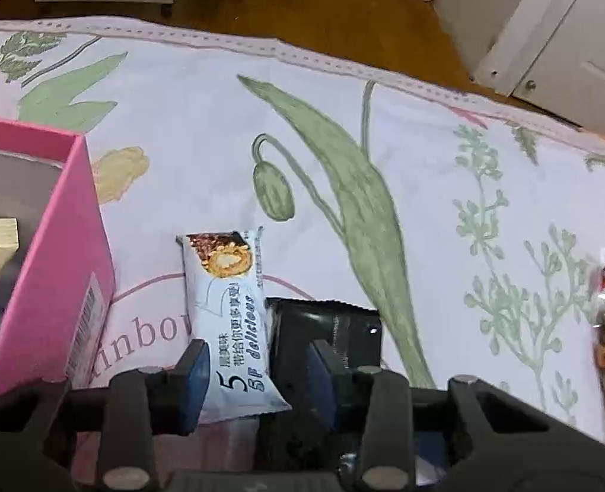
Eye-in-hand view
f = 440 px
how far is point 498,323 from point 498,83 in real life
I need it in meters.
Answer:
1.190 m.
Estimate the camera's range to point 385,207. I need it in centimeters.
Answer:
27.0 cm.
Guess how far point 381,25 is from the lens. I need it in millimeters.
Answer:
1236 mm.
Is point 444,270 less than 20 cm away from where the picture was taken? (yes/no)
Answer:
No.
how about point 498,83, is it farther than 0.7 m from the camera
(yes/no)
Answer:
Yes.
